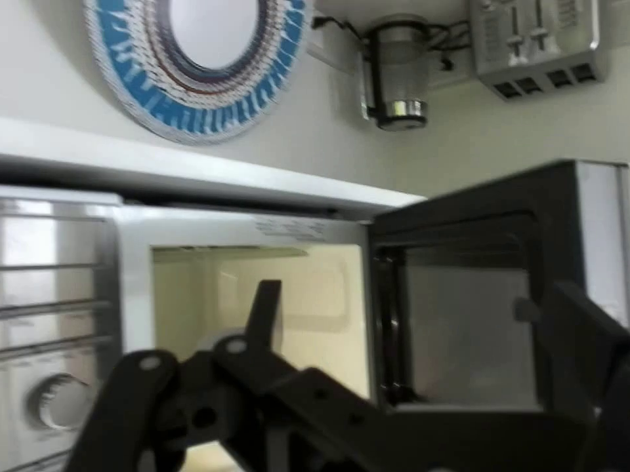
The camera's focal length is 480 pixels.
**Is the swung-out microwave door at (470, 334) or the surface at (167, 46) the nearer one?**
The swung-out microwave door at (470, 334) is nearer.

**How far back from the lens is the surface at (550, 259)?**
27.5 cm or so.

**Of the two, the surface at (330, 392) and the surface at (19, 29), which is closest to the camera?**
The nearer one is the surface at (330, 392).

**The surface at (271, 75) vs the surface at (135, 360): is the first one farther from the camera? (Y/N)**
Y

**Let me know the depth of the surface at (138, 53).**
It's roughly 68.8 cm from the lens.

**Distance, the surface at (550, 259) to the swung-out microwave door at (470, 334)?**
Around 15.3 cm.

